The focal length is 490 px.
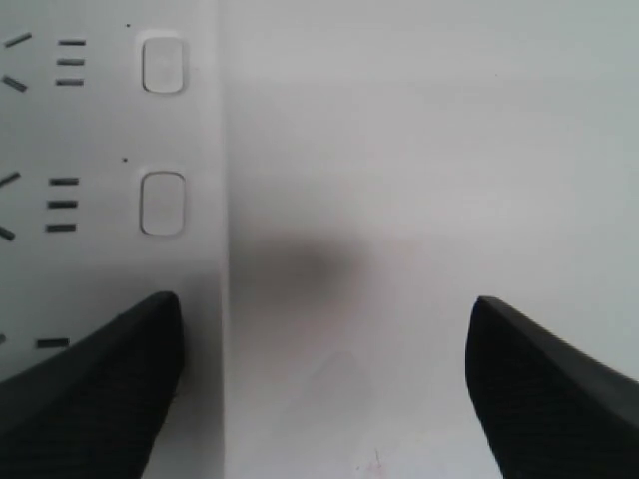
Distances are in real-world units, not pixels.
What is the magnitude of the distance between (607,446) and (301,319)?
9.9 cm

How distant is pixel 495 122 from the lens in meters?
0.17

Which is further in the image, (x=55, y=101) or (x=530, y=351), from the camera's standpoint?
(x=55, y=101)

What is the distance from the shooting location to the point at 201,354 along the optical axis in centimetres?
11.9

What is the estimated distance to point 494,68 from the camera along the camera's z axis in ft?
0.59

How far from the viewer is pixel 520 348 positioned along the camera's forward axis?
3.60 inches

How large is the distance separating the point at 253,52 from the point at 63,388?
0.13m

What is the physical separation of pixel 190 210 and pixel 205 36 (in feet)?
0.17

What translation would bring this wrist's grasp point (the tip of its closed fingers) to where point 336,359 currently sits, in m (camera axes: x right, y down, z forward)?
(0.004, 0.009, 0.031)

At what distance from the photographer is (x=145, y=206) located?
127mm

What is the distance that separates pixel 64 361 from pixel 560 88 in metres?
0.18

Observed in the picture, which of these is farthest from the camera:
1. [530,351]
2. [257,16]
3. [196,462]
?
[257,16]

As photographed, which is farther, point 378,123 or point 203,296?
point 378,123

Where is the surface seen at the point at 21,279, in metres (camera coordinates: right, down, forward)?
(-0.071, 0.014, 0.118)

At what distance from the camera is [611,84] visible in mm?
185

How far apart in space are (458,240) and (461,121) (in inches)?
1.69

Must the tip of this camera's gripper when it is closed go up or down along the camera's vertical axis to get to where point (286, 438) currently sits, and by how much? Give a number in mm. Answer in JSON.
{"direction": "down", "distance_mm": 30}

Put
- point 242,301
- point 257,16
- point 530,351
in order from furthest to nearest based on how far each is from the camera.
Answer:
point 257,16
point 242,301
point 530,351

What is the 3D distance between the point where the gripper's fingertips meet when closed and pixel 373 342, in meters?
0.04

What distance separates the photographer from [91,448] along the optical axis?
0.07m

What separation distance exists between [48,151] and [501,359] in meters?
0.12

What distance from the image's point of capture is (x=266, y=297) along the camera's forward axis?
152 millimetres

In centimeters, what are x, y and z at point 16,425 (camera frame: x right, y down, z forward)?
(-3.7, 2.5, 6.1)

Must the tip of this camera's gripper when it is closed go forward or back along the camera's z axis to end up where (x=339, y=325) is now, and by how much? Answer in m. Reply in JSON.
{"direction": "forward", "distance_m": 0.033}

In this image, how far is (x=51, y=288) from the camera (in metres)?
0.12

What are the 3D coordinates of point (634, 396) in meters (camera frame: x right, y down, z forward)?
(0.048, 0.027, 0.076)
